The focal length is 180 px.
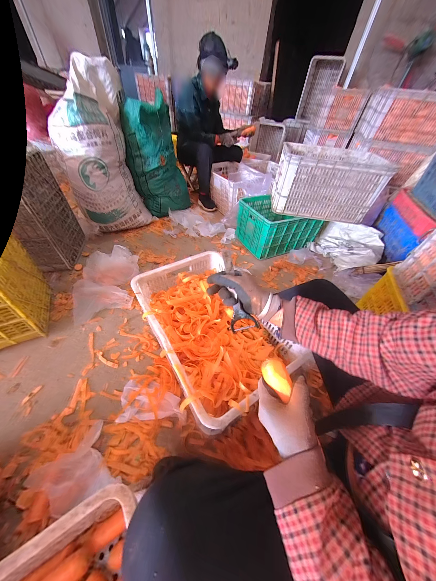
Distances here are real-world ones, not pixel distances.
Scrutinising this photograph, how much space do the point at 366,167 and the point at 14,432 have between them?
166.6cm

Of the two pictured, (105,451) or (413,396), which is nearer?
(413,396)

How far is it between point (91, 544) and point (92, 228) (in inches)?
53.15

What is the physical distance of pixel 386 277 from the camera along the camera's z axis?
73.9 cm

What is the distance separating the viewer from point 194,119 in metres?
1.412

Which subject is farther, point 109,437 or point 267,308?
point 109,437

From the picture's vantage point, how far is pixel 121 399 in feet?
1.998

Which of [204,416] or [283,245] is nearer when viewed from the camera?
[204,416]

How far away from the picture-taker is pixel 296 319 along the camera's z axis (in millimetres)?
340

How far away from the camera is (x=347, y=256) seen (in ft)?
3.532

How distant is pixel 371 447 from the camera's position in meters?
0.258

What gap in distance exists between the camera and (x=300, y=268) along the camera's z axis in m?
1.136

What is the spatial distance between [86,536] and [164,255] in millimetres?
1060

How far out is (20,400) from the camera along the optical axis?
0.600m

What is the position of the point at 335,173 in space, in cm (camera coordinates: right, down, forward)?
(56.4, -56.2, 88.0)

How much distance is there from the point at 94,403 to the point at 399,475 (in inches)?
29.44

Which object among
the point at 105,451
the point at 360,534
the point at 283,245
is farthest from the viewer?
the point at 283,245

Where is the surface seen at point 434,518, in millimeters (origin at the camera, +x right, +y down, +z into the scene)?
(186, 196, 157)

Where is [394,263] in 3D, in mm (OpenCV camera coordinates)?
(927, -144, 964)

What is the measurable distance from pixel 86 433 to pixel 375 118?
2415mm

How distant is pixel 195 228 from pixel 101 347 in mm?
954

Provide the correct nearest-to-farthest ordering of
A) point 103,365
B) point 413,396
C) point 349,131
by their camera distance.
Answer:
point 413,396, point 103,365, point 349,131

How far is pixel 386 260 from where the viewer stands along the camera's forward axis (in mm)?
1125
